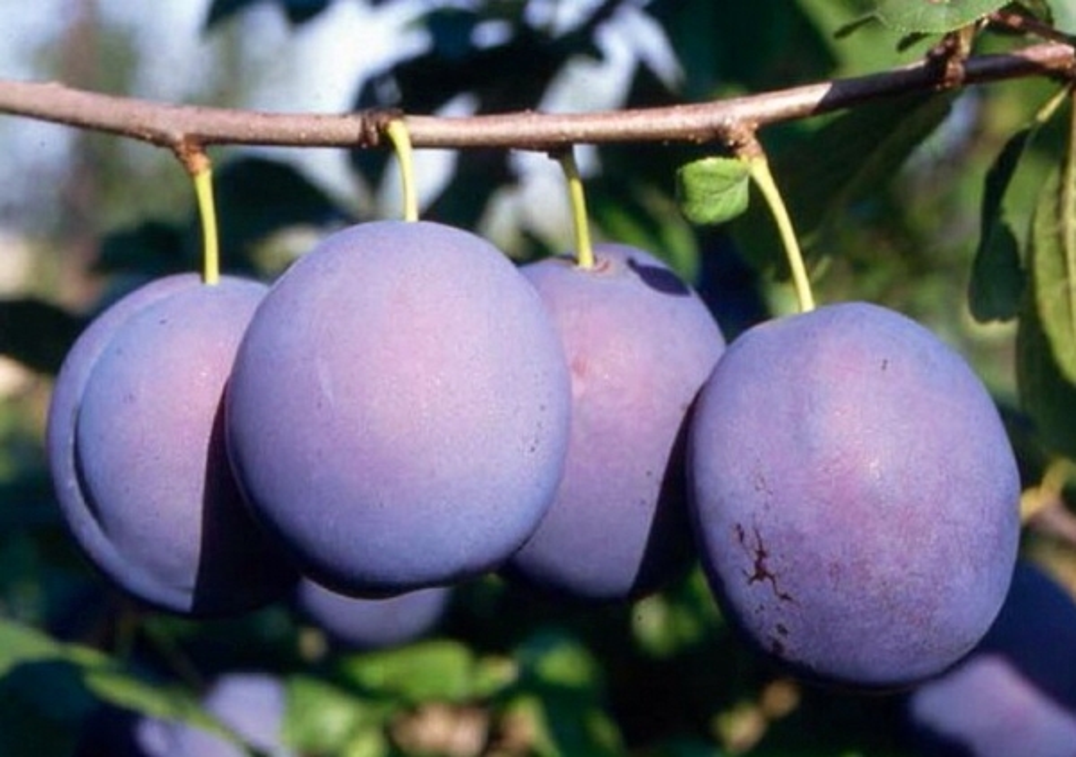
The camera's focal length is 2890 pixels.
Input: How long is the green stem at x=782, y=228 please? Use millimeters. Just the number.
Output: 22
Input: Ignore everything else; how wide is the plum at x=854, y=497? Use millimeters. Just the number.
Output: 40
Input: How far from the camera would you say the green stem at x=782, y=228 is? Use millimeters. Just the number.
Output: 387
